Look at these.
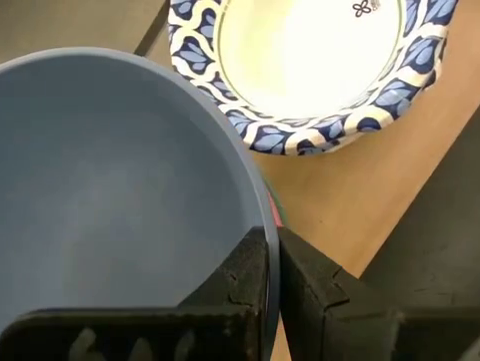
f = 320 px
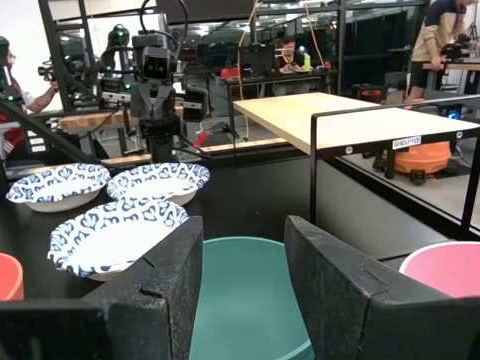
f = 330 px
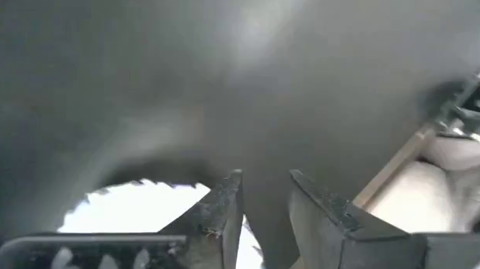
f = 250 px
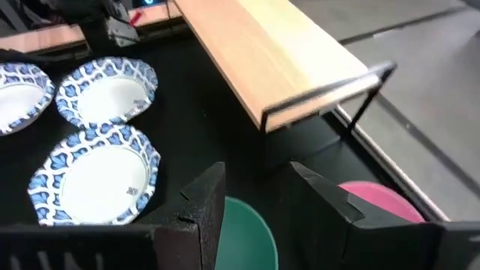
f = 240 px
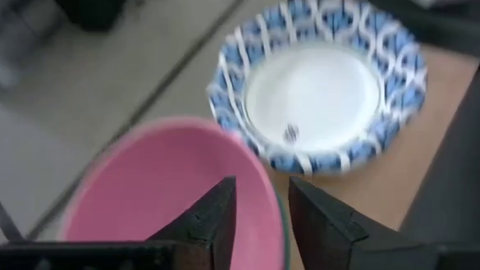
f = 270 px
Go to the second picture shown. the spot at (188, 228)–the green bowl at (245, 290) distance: 235 millimeters
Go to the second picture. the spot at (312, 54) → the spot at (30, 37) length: 3133 millimeters
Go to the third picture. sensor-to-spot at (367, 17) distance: 254 millimeters
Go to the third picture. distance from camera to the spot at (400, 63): 275 millimeters
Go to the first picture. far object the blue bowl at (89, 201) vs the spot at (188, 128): The blue bowl at (89, 201)
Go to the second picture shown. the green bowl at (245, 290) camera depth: 309 millimeters
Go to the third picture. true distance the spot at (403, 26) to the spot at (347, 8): 70 millimeters
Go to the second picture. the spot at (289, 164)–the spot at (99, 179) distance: 415 millimeters
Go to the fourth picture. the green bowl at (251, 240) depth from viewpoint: 320 millimeters
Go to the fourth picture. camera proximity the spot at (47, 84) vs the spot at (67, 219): The spot at (67, 219)
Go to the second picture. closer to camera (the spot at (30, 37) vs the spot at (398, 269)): The spot at (398, 269)
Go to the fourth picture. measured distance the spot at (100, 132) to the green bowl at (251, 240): 302 millimeters
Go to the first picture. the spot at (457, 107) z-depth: 215 millimeters
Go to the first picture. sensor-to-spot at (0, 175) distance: 138 millimeters
